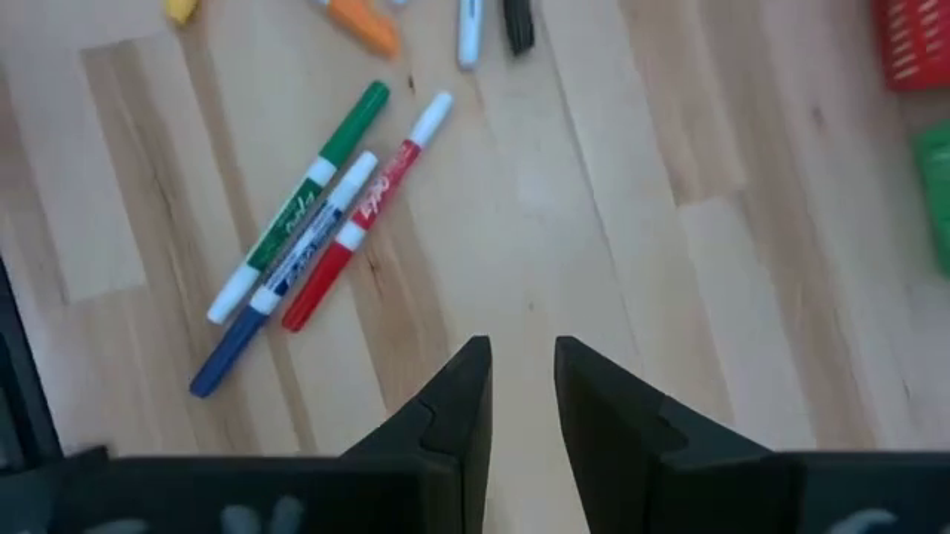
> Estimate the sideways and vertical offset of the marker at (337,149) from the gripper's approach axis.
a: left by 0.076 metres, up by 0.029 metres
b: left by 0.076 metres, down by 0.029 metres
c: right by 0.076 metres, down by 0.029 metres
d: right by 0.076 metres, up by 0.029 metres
a
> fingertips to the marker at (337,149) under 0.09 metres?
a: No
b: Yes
a
